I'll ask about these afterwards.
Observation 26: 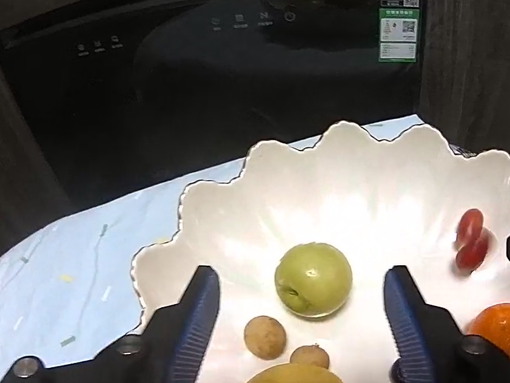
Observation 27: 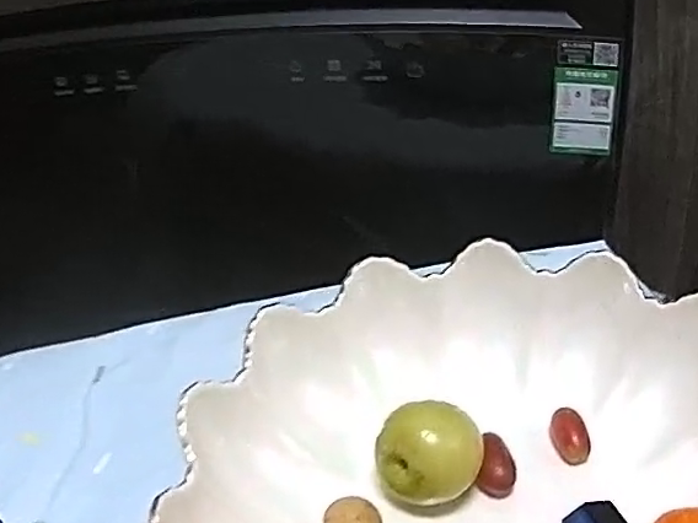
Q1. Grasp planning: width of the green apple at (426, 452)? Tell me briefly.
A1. Just about 1.9 in.

